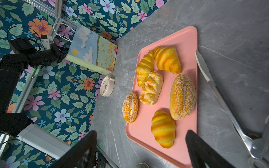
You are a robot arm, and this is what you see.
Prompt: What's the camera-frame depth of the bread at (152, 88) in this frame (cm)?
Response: 31.3

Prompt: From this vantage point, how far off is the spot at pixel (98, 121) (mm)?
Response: 630

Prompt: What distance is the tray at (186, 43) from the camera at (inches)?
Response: 12.3

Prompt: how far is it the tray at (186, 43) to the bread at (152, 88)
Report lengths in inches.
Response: 7.0

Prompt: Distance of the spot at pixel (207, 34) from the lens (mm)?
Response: 275

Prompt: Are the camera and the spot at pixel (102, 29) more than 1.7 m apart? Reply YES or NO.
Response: NO

